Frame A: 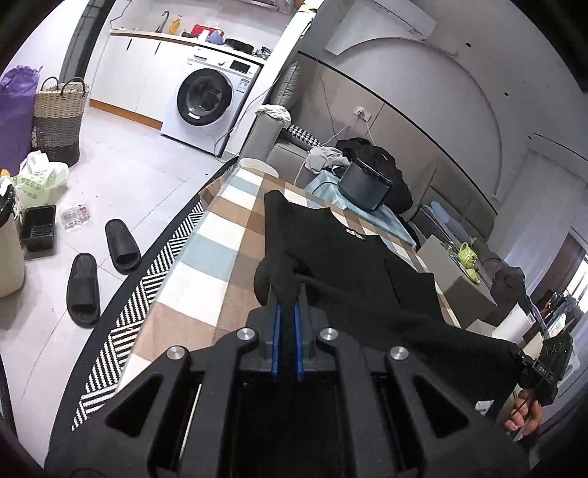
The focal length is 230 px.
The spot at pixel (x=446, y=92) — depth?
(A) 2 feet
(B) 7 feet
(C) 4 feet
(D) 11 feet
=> B
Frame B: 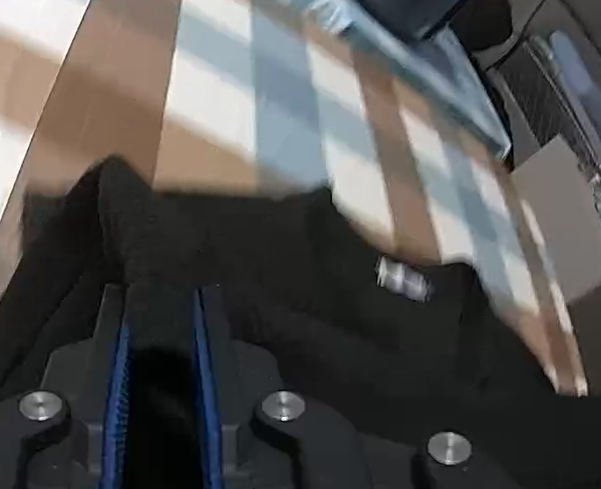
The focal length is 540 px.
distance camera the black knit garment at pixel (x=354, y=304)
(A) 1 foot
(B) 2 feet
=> A
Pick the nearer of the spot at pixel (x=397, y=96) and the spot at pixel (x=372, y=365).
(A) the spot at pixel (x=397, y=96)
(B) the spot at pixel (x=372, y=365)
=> B
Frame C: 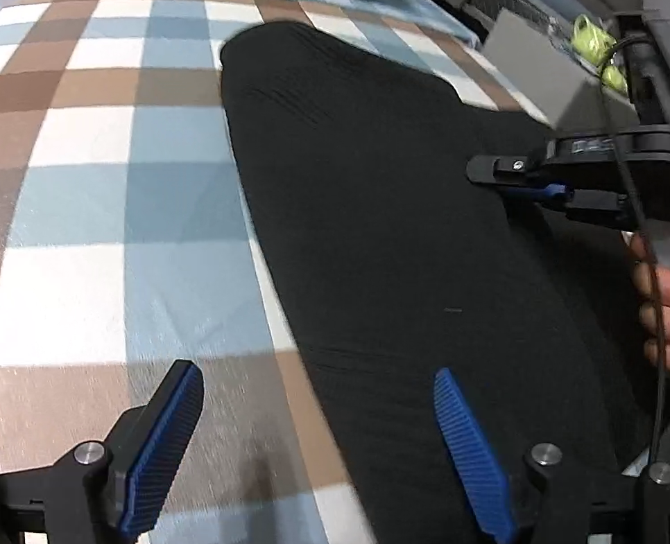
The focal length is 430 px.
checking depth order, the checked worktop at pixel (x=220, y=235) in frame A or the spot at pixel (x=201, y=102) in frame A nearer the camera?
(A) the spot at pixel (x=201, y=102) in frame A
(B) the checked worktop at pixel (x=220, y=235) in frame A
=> B
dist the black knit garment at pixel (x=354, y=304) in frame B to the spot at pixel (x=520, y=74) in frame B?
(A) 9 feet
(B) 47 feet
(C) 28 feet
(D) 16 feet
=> A
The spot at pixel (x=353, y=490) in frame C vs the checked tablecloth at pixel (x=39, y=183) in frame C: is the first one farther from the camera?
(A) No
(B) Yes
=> A
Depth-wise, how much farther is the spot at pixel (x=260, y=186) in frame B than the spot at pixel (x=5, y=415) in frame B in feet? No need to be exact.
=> 1 foot.
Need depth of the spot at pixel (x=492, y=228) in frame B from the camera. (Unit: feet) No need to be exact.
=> 2 feet.
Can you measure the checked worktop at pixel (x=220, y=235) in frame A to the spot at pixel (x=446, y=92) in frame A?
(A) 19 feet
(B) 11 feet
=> B
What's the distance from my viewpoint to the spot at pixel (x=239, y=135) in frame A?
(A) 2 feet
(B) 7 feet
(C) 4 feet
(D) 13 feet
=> B
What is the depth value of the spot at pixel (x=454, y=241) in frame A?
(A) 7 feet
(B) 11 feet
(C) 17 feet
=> A
